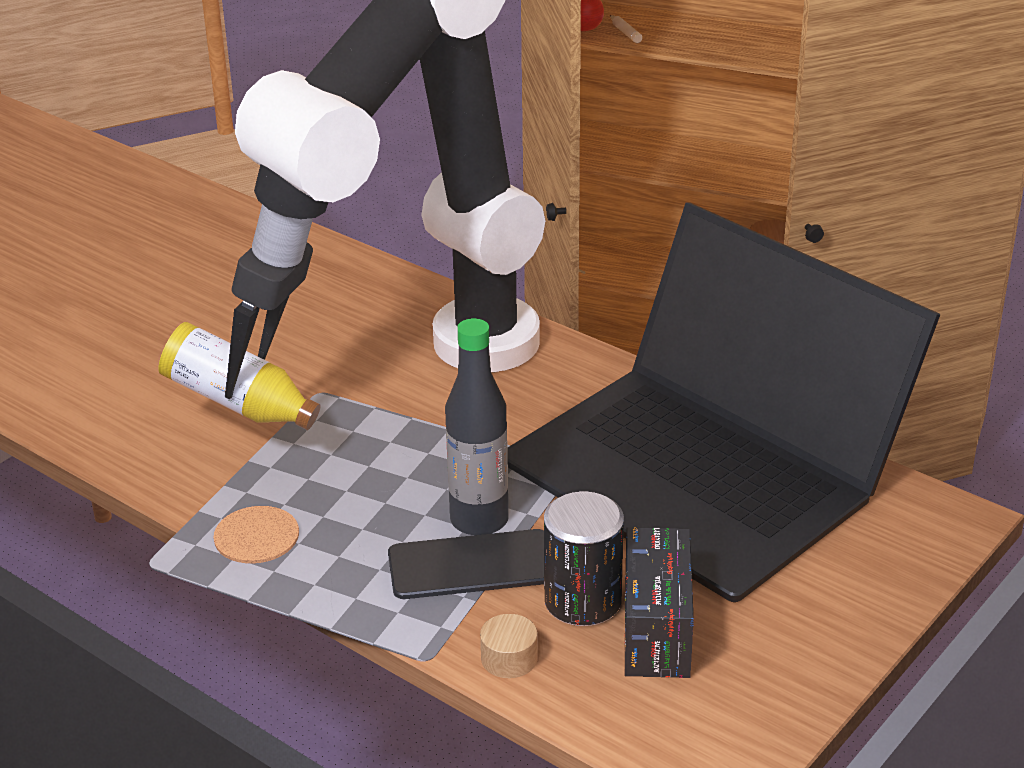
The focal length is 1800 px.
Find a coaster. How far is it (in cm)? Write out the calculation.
Location: (256, 534)
Endpoints: (214, 535), (298, 535)
Size in the image = 298 - 214 = 84 px
Actual size ≈ 8.5 cm
Depth = focal length · actual size / size in the image = 1800 · 8.5 / 84 = 182.1 cm
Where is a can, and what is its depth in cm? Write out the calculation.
Location: (583, 558)
Endpoints: (584, 492), (584, 625)
Size in the image = 625 - 492 = 133 px
Actual size ≈ 12.6 cm
Depth = focal length · actual size / size in the image = 1800 · 12.6 / 133 = 170.5 cm
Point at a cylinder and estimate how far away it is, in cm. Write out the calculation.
Location: (508, 645)
Endpoints: (509, 614), (509, 677)
Size in the image = 677 - 614 = 63 px
Actual size ≈ 5.9 cm
Depth = focal length · actual size / size in the image = 1800 · 5.9 / 63 = 168.6 cm
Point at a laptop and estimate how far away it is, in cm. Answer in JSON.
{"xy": [743, 404], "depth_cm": 192.7}
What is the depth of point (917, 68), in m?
2.555
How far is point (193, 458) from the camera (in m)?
1.922
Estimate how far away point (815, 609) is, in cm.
171.3
